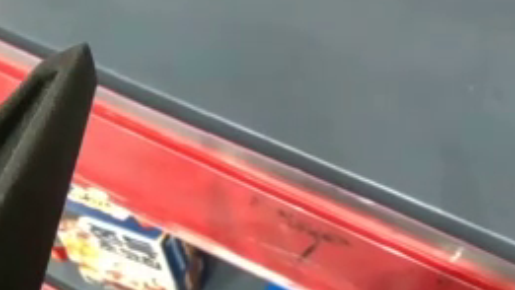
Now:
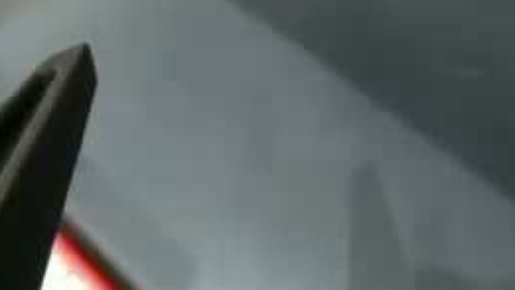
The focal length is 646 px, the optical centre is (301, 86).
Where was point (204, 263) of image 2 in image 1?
out of view
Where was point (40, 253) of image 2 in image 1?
on the gripper
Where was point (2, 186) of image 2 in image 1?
on the gripper
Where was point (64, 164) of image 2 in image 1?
on the gripper
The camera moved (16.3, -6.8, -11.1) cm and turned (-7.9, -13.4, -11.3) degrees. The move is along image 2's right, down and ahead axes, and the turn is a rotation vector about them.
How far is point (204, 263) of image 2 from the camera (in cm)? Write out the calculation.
Same point in image 1: out of view, so can't triangulate
Depth: about 30.4 cm
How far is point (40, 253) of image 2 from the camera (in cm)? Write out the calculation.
Same point in image 1: it moves with the camera, so can't triangulate
Depth: about 9.5 cm
